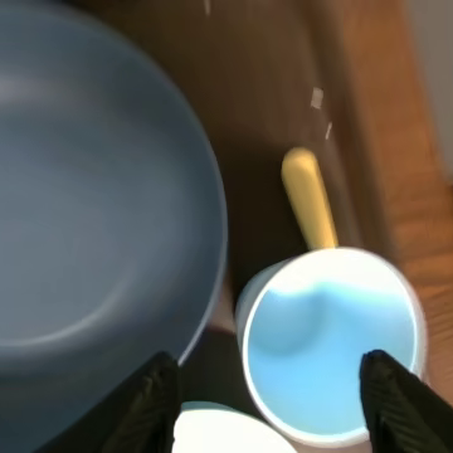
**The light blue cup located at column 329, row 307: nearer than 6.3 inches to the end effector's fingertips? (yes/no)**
Yes

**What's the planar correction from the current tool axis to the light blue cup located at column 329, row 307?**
1.2 inches to the right and 2.0 inches down

